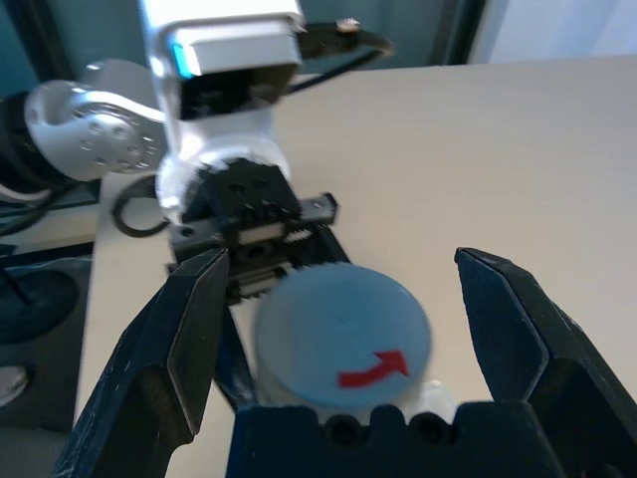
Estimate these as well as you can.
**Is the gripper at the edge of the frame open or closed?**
The gripper is open.

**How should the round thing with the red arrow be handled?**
Grip by the sides, turn gently.

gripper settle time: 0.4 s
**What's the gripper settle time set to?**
The gripper settle time is 0.4 s.

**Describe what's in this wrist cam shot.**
Dark gripper jaws are spread around a round bluish-topped object with a red arrow, with another robot arm behind it over a pale table.

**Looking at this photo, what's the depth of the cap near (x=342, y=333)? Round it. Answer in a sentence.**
It's about 11 cm away.

